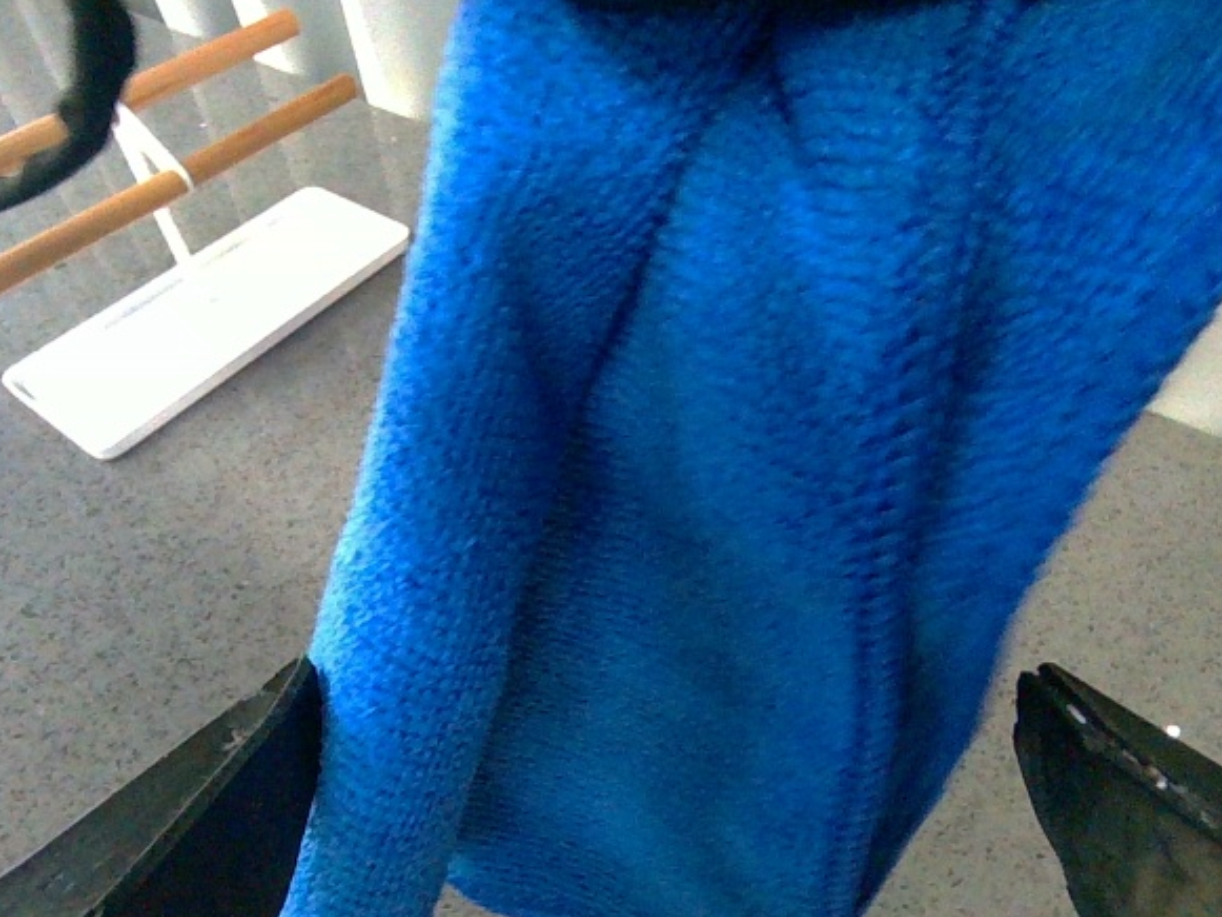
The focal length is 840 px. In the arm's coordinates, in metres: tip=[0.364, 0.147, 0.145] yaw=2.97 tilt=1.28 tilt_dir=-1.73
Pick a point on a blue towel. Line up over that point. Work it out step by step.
Blue towel: at (800, 293)
Going straight down, the gripper lands at: (647, 723)
Gap right in the picture ≈ 0.013 m
Gap up in the picture ≈ 0.010 m
Picture right, in the arm's axes = (cos(yaw), sin(yaw)) = (cos(2.97), sin(2.97)) = (-0.985, 0.171)
Picture up, in the arm's axes = (-sin(yaw), cos(yaw)) = (-0.171, -0.985)
Move = gap right × picture right + gap up × picture up = 0.013 × (-0.985, 0.171) + 0.010 × (-0.171, -0.985) = (-0.015, -0.008) m
Goal = tip + move = (0.364, 0.147) + (-0.015, -0.008) = (0.349, 0.139) m
Distance to move = √((-0.015)² + (-0.008)²) = 0.017 m
Lined up before moving (within 0.02 m)? 0.017 < 0.02, so yes
